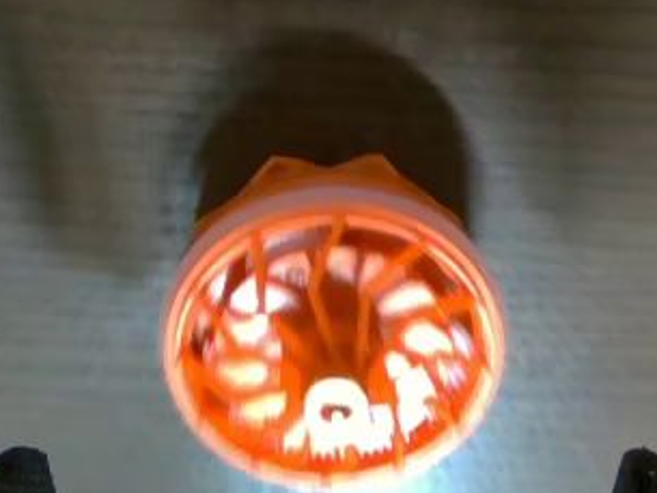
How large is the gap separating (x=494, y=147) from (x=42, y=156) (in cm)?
7.4

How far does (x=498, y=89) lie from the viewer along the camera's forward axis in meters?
0.111

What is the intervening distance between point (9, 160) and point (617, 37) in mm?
99

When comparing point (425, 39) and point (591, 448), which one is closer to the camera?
point (425, 39)

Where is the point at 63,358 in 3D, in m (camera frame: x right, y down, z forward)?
(-0.050, 0.021, 0.130)

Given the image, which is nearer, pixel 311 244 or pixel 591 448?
pixel 311 244

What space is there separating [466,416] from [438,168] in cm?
4.0

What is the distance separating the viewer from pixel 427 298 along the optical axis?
9.9 cm

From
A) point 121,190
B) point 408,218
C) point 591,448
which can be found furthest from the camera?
point 591,448

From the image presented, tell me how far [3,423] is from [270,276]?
0.245ft

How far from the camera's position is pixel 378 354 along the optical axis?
100 millimetres

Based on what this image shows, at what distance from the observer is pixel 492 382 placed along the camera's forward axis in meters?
0.105

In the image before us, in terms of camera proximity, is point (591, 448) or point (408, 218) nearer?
point (408, 218)

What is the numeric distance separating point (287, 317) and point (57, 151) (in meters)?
0.048

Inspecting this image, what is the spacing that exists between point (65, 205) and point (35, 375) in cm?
3.6

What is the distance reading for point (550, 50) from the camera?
109 millimetres

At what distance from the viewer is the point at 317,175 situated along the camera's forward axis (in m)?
0.099

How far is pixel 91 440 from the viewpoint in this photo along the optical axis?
0.139m

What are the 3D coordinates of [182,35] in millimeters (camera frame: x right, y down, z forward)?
(-22, -32, 106)

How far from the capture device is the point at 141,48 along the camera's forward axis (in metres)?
0.106

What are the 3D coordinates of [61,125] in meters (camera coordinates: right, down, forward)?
(-0.043, -0.019, 0.111)

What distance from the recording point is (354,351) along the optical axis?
0.327 ft

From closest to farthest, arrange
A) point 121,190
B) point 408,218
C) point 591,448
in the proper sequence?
1. point 408,218
2. point 121,190
3. point 591,448
